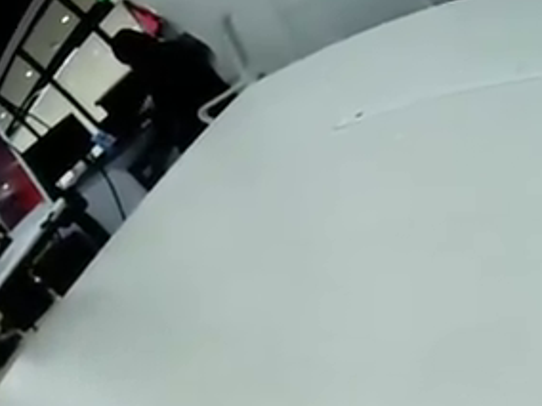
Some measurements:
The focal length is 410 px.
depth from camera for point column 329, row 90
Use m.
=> 0.659
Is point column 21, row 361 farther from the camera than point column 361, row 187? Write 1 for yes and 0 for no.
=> 1
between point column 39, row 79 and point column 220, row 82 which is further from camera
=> point column 39, row 79
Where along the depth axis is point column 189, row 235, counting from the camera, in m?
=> 0.473
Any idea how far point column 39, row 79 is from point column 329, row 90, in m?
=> 3.723
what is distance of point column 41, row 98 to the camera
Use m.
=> 3.548
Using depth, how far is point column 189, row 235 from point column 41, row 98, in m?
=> 3.908
